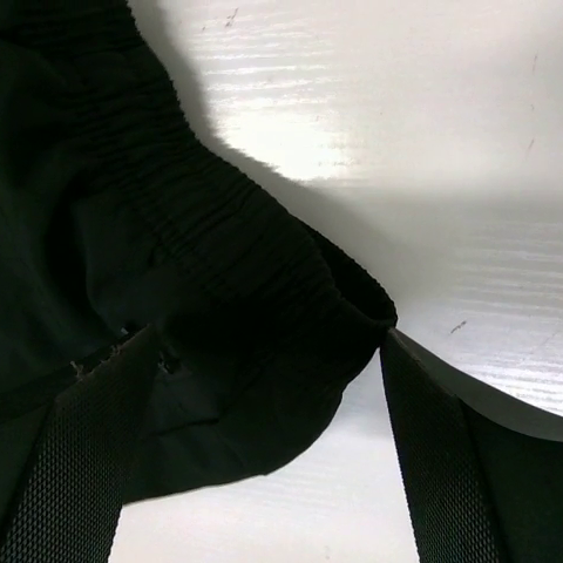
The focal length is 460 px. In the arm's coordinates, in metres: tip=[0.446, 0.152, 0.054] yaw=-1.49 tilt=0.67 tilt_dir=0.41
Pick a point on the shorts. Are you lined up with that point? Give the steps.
Shorts: at (76, 235)
Going straight down, the gripper lands at: (281, 321)
Gap right in the picture ≈ -0.077 m
Gap up in the picture ≈ 0.029 m
Picture right, in the arm's axes = (cos(yaw), sin(yaw)) = (cos(-1.49), sin(-1.49)) = (0.081, -0.997)
Picture up, in the arm's axes = (-sin(yaw), cos(yaw)) = (0.997, 0.081)
Move = gap right × picture right + gap up × picture up = -0.077 × (0.081, -0.997) + 0.029 × (0.997, 0.081) = (0.023, 0.079) m
Goal = tip + move = (0.446, 0.152) + (0.023, 0.079) = (0.469, 0.231) m
Length of the move = √(0.023² + 0.079²) = 0.082 m
Lined up (within 0.02 m)? 0.082 ≥ 0.02, so no
